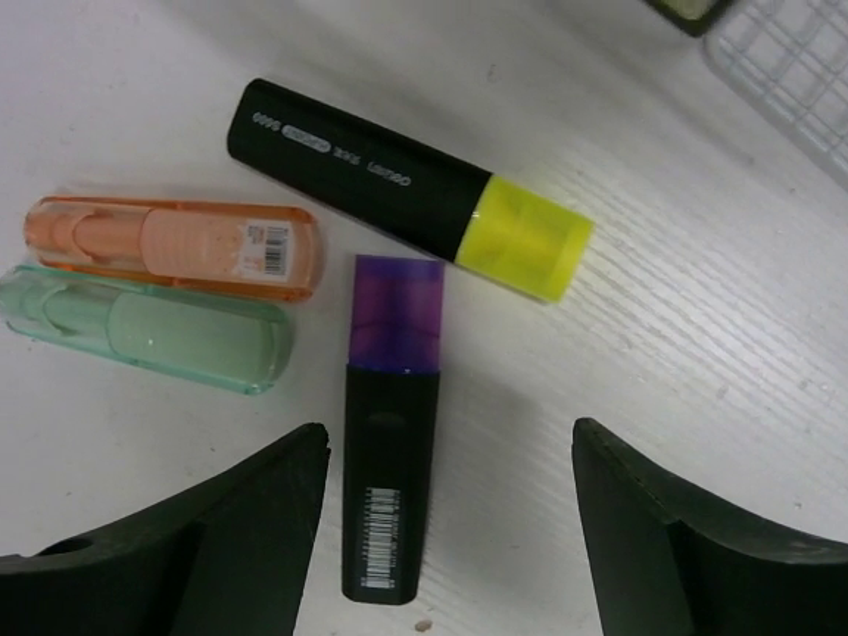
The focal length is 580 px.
From where the picture was taken, the yellow cap at column 526, row 239 is about 157 mm away.
A gripper closing on the yellow cap at column 526, row 239 needs an opening of about 30 mm.
Measured across, the purple cap at column 396, row 315 comes to 25 mm.
